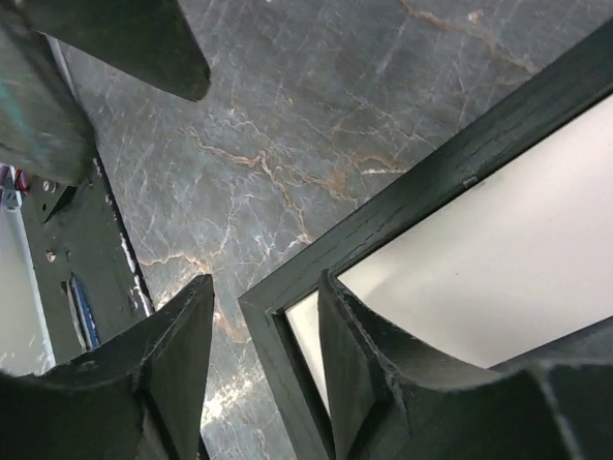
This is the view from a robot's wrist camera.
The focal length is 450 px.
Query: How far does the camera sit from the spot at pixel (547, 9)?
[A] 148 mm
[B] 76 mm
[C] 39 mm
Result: A
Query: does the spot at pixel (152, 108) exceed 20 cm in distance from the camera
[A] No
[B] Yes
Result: B
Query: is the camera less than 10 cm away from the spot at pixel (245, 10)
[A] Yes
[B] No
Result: B
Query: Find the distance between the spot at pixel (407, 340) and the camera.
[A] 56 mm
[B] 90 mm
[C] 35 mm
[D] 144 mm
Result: B
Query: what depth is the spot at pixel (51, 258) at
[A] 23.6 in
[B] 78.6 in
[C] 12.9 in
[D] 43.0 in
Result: C
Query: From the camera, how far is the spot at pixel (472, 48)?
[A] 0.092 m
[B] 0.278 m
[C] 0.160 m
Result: C
